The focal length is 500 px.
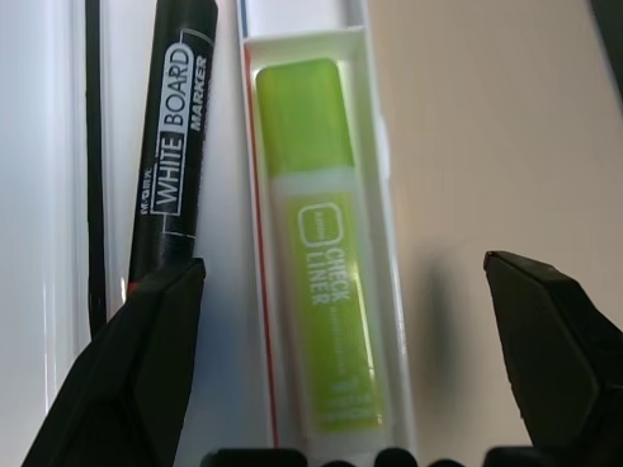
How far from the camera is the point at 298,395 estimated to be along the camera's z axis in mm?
134

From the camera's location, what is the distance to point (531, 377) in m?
0.10

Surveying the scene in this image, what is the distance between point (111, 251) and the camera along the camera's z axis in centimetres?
14.4

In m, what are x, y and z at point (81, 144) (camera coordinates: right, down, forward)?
(-0.068, -0.027, 0.149)

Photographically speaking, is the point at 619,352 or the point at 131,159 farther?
the point at 131,159

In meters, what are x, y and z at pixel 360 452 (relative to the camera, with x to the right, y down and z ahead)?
(0.013, 0.058, 0.130)

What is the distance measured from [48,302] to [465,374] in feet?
0.40

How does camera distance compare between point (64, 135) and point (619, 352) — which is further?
point (64, 135)

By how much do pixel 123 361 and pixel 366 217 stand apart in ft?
0.30

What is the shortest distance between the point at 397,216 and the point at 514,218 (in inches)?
1.50

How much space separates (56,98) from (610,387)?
155 mm

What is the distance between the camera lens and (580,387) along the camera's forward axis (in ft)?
0.26

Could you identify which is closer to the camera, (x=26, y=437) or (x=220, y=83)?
(x=26, y=437)

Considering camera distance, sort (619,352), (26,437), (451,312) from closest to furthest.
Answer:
(619,352) → (26,437) → (451,312)

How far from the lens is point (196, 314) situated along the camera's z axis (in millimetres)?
117

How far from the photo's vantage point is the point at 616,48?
1.020ft

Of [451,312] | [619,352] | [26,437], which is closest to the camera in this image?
[619,352]

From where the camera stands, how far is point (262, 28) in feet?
0.55

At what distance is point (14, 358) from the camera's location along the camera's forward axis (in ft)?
0.40

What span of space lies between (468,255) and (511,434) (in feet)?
0.18

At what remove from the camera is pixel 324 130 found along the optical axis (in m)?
0.15

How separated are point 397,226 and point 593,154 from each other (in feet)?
0.23

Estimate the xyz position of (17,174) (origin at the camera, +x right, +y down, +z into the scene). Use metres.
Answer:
(-0.079, -0.016, 0.134)
